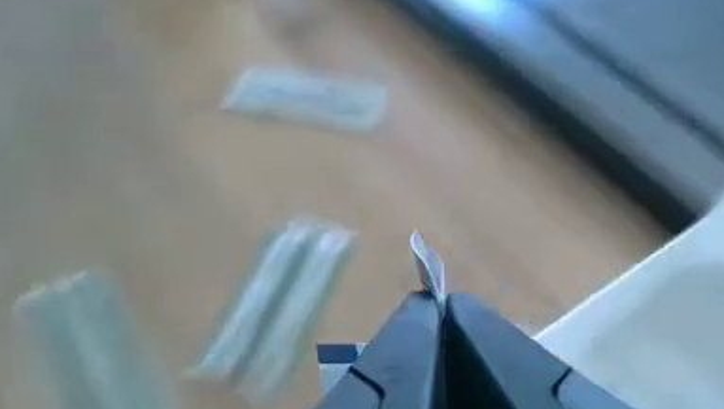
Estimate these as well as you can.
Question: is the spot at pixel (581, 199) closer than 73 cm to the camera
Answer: Yes

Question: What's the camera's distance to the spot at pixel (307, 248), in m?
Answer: 0.307 m

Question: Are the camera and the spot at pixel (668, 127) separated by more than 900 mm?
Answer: Yes

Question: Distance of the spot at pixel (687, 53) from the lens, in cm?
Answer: 180.6 cm

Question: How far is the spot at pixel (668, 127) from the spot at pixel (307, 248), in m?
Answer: 1.546 m

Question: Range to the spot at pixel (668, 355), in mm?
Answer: 280 mm

